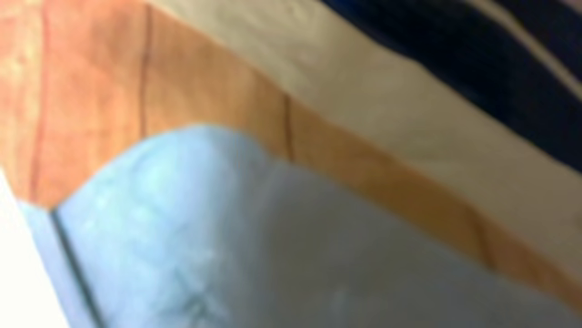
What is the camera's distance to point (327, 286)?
146 mm
